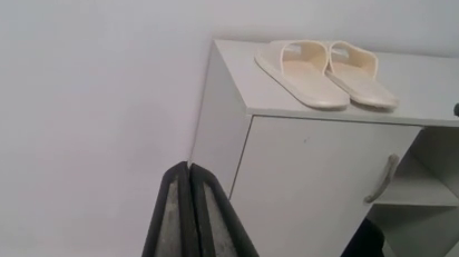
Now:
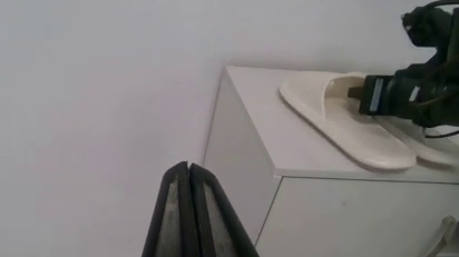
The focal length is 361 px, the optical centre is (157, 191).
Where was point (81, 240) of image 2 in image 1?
[89, 203]
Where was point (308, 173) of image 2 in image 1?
[271, 111]
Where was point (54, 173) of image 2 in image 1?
[66, 138]
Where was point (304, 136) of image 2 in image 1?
[271, 88]
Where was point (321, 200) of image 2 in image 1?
[284, 136]
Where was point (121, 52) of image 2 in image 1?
[125, 30]
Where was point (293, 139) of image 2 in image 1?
[262, 90]
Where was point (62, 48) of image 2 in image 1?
[75, 26]
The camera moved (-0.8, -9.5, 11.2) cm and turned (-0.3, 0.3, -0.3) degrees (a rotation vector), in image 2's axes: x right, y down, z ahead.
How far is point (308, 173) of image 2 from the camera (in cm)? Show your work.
Match in image 1: (271, 111)
Lens distortion: small
Corrected for the turn = (271, 111) rotated by (0.3, -0.3, 0.3) degrees = (269, 110)
Parallax in y = 110 - 173 = -63 px
Pixels from centre = 110 - 191 = -81 px
Depth = (focal length * move down - pixels from centre * move ahead) / parallax = (361 * (-9.5) - (-81) * 11.2) / (-63) = (-3429.5 - (-907.2)) / (-63) = -2522.3 / (-63) = 40.0 cm
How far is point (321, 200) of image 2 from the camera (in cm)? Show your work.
Match in image 1: (284, 136)
Lens distortion: small
Corrected for the turn = (284, 136) rotated by (0.3, -0.3, 0.3) degrees = (282, 135)
Parallax in y = 135 - 200 = -65 px
Pixels from centre = 135 - 191 = -56 px
Depth = (focal length * move down - pixels from centre * move ahead) / parallax = (361 * (-9.5) - (-56) * 11.2) / (-65) = (-3429.5 - (-627.2)) / (-65) = -2802.3 / (-65) = 43.1 cm
